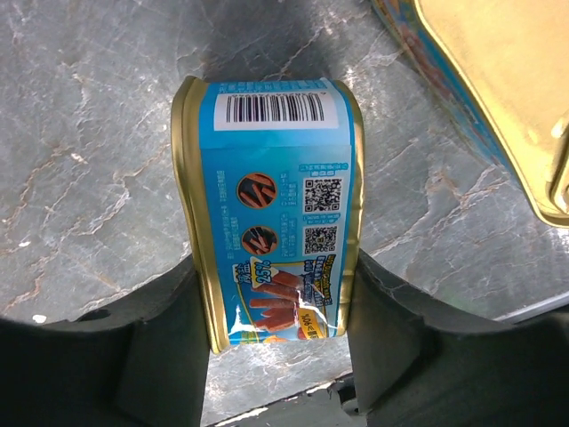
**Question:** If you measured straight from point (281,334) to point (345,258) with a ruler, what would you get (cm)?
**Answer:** 3.8 cm

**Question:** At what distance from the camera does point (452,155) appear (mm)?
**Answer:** 147 mm

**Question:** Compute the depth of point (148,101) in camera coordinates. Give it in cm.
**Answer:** 13.1 cm

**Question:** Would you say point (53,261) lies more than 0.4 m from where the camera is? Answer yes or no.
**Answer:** no

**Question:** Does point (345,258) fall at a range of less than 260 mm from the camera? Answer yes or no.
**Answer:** yes

